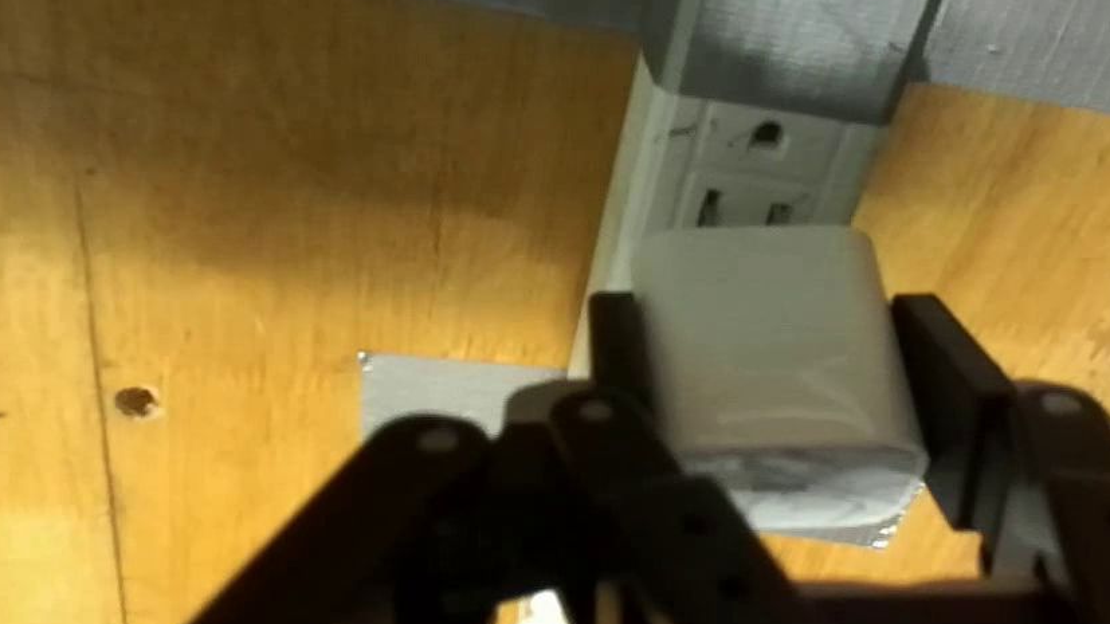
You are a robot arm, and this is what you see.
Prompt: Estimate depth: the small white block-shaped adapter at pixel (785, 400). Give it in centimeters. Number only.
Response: 15.0

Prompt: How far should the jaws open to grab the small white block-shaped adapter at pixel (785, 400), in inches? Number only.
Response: 1.5

